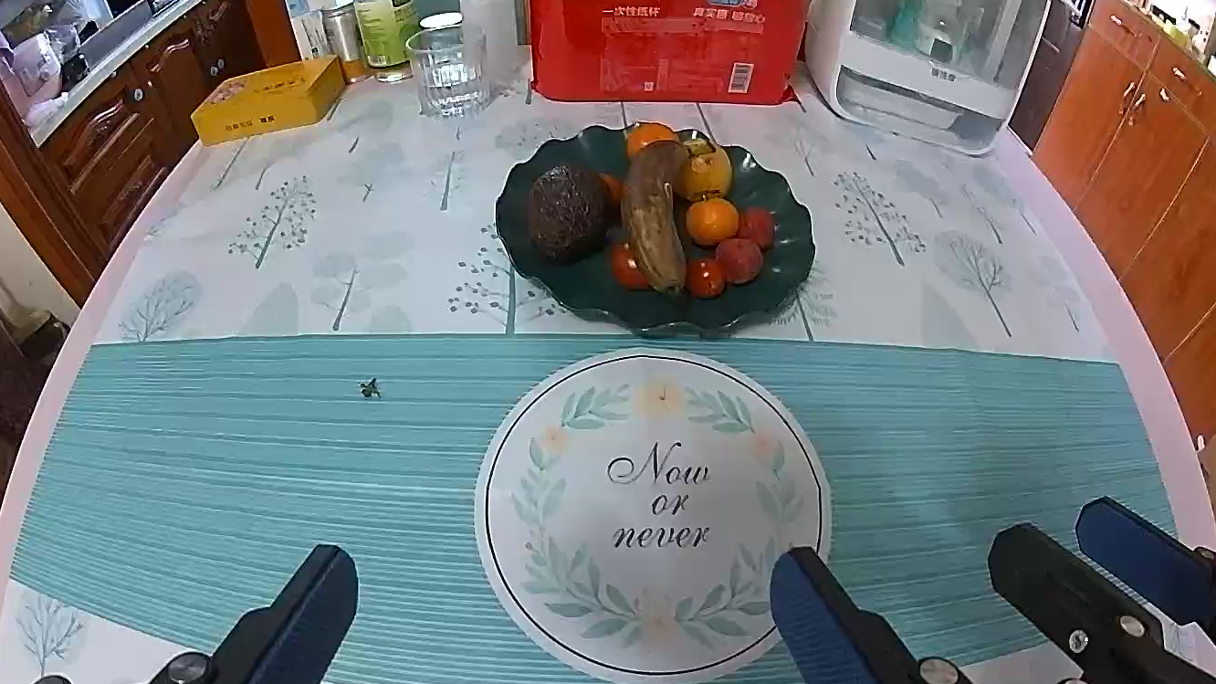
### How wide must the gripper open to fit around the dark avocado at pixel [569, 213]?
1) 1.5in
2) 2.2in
2)

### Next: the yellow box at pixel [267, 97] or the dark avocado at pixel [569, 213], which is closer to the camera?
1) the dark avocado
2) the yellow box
1)

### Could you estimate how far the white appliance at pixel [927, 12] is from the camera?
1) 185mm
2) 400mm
2)

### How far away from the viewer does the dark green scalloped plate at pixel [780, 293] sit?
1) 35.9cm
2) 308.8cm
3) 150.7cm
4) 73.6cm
1)

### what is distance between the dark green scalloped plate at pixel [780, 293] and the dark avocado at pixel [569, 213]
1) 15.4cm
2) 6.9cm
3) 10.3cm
1)

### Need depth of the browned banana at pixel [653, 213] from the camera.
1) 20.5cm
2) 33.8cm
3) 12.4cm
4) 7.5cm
2)

